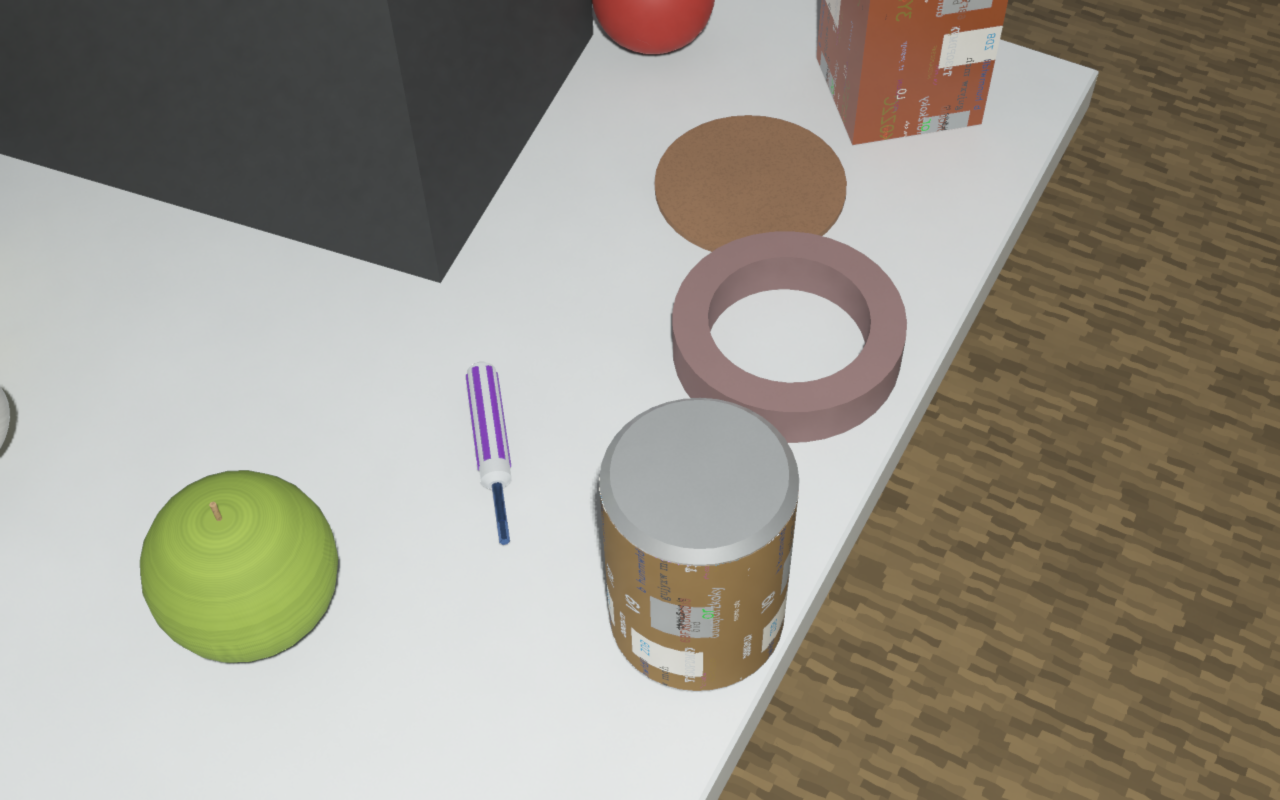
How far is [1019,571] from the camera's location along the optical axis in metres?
1.702

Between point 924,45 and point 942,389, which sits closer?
point 924,45

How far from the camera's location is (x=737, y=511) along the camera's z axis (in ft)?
1.827

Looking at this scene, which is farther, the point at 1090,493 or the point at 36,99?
the point at 1090,493

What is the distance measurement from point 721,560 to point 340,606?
197 mm

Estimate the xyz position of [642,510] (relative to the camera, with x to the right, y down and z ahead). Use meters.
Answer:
(0.001, 0.040, 0.558)

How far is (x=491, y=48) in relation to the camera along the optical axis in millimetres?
746

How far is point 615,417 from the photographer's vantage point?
28.31 inches

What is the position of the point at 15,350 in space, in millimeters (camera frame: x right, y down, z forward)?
(-304, -24, 750)

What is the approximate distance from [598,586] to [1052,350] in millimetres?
1334

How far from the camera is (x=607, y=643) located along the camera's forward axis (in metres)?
0.649

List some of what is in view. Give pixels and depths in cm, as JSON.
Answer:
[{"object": "coaster", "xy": [748, 181], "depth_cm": 80.2}]

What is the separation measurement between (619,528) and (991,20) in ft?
1.203

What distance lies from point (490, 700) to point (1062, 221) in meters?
1.548

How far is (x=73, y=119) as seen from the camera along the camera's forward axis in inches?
30.72

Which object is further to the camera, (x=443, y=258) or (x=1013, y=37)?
(x=1013, y=37)

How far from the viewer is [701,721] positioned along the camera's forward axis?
627 millimetres

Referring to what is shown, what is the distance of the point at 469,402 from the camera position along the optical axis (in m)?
0.714
